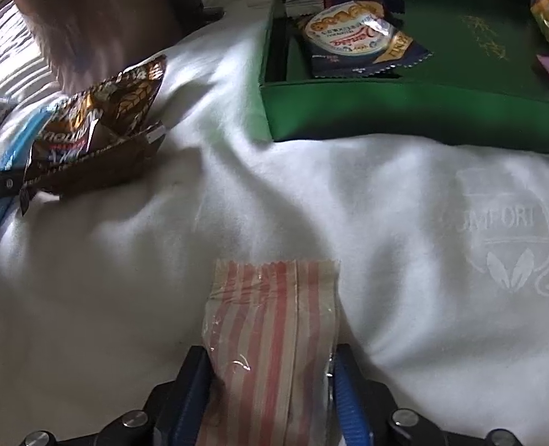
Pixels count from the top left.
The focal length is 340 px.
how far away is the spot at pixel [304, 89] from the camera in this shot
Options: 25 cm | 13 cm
13 cm
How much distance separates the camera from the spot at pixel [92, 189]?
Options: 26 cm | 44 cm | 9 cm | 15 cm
15 cm
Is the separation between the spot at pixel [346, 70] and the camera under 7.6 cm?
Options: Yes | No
No
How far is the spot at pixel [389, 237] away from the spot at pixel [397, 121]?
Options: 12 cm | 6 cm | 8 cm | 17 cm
6 cm
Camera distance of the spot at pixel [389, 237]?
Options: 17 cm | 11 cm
11 cm
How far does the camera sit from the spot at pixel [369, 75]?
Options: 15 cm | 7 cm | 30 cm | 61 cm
15 cm
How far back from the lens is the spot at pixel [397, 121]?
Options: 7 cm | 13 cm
13 cm
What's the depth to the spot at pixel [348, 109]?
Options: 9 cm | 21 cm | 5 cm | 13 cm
13 cm
